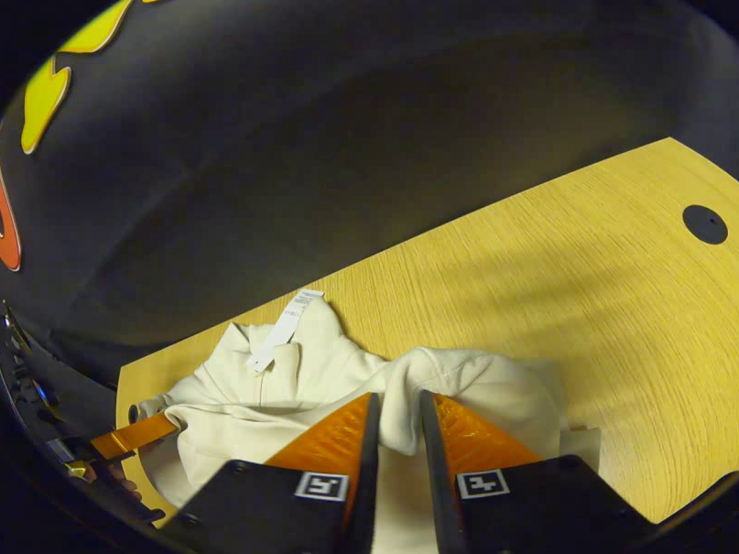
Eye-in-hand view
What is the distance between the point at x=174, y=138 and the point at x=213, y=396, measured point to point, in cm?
30.4 cm.
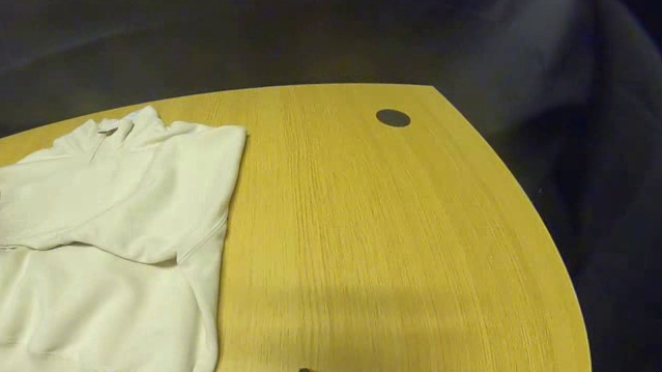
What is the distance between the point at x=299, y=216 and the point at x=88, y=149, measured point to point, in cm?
39.3 cm.
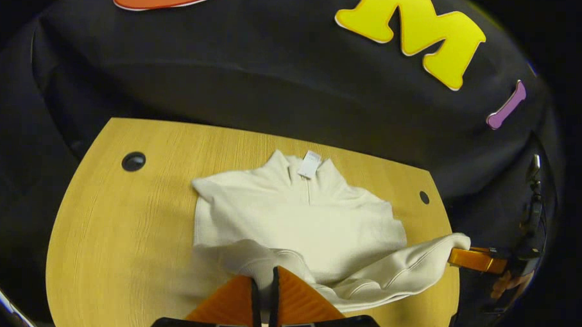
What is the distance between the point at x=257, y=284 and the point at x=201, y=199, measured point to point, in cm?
25.8 cm.
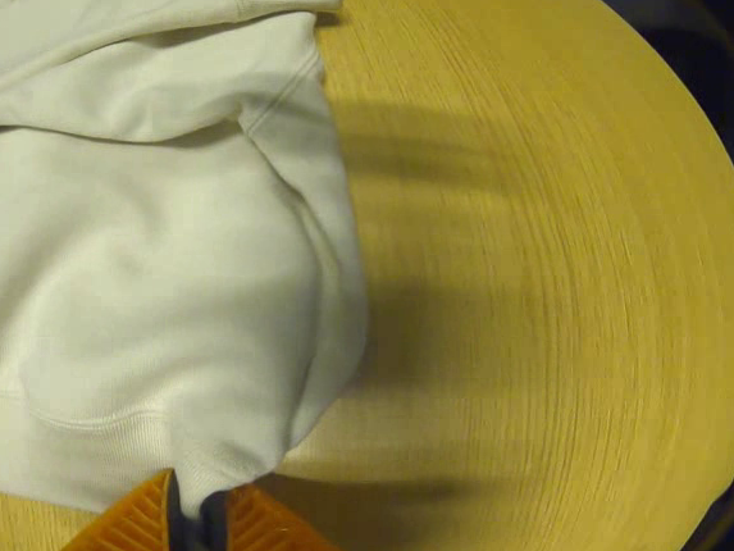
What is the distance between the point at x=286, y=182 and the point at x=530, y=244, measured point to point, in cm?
10.8 cm.
